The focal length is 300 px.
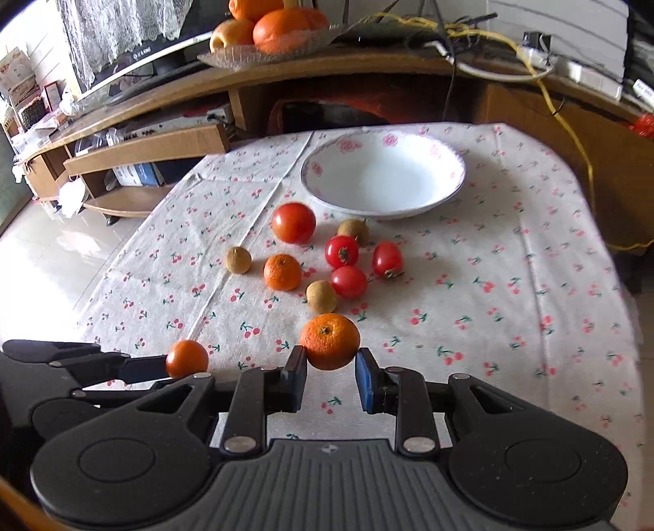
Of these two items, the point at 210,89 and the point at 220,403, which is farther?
the point at 210,89

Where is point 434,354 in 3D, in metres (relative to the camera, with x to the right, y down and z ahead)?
(0.077, 0.052, 0.210)

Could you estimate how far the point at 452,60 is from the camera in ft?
1.004

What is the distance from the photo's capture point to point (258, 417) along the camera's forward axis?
0.067m

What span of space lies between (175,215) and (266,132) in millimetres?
248

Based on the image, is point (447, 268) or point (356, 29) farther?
point (356, 29)

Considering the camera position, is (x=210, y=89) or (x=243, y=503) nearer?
(x=243, y=503)

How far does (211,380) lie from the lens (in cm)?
8.6

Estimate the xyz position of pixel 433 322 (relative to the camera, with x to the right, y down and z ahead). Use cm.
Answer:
(8.1, 3.0, 22.8)

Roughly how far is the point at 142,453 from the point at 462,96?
0.692 metres

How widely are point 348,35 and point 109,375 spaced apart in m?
0.591

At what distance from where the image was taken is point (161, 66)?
0.645 meters

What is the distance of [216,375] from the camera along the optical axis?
8.89 inches

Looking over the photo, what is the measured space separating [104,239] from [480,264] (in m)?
1.125

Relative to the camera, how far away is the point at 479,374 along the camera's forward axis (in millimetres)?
194

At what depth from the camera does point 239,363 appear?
0.754 feet

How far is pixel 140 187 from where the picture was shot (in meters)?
0.759

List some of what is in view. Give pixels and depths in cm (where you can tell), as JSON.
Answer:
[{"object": "glass dish", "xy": [245, 55]}, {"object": "white bowl", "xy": [347, 147], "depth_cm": 37.2}, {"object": "large tomato", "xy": [293, 223], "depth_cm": 27.8}, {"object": "brown longan", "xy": [238, 259], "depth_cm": 27.5}]
